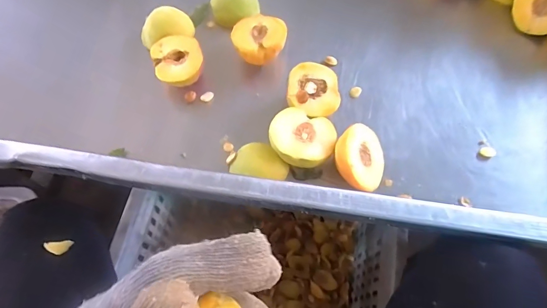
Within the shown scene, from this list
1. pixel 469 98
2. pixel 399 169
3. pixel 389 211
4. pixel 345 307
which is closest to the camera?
pixel 389 211

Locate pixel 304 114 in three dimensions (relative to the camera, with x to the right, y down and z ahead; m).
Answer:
(0.031, -0.040, 0.376)

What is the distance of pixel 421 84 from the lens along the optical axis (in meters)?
0.441

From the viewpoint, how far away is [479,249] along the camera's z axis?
1.007 ft

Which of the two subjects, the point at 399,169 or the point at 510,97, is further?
the point at 510,97

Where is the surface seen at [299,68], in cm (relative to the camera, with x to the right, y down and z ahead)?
(2.8, -9.1, 39.6)

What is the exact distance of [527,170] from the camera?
390mm

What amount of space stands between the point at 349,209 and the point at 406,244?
205mm

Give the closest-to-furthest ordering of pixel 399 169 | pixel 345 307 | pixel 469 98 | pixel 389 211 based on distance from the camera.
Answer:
pixel 389 211 < pixel 399 169 < pixel 469 98 < pixel 345 307

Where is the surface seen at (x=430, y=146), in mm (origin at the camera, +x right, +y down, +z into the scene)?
(171, -8, 404)

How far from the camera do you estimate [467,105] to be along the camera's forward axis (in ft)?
1.391

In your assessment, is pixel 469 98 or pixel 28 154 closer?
pixel 28 154

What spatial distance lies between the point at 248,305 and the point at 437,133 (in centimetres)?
30.5

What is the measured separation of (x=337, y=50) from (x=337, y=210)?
236 mm

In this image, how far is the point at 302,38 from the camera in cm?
47.8

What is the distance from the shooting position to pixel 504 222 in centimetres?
31.9

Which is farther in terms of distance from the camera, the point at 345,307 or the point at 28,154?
the point at 345,307

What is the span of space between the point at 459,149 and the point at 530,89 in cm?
12.9

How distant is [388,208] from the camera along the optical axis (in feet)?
1.048

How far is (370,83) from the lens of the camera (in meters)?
0.441

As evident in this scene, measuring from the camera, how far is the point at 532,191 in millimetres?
382

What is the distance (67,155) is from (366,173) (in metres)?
0.274

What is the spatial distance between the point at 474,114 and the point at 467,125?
0.056ft
